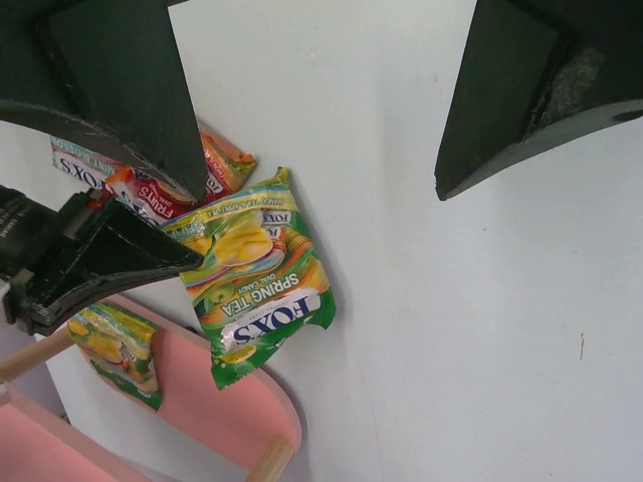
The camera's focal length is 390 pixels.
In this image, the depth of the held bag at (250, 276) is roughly 35.0 cm.
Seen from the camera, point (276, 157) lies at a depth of 37.5 cm.
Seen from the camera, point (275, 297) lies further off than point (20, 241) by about 9.5 cm.
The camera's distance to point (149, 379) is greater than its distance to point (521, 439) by 15.2 cm.
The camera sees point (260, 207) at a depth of 35.6 cm.
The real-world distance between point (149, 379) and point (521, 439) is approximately 44.4 cm.
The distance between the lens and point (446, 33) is 28.0 cm.
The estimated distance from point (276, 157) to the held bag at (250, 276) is 11.6 cm.
